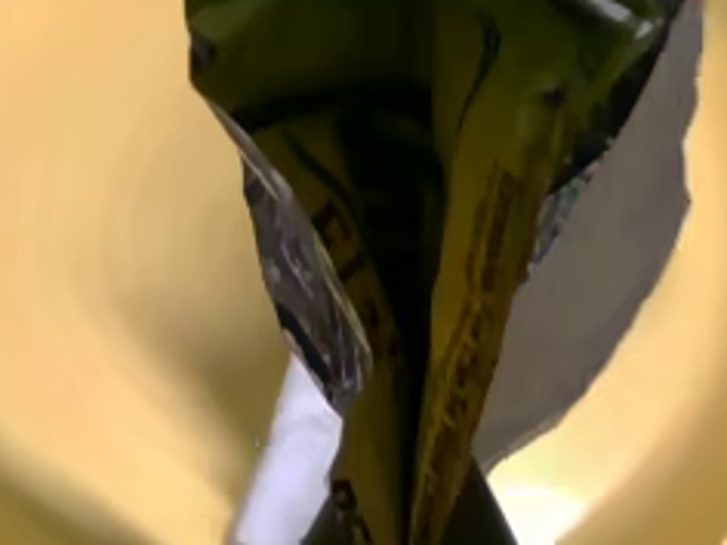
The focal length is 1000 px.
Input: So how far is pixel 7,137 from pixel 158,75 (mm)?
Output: 35 mm
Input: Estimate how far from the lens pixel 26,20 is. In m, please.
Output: 0.189 m
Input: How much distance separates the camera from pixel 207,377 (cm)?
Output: 20.8 cm
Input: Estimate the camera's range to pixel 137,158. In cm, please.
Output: 19.6 cm
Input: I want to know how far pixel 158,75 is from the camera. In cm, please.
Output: 18.9 cm
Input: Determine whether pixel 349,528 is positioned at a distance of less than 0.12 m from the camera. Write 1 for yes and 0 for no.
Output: 1
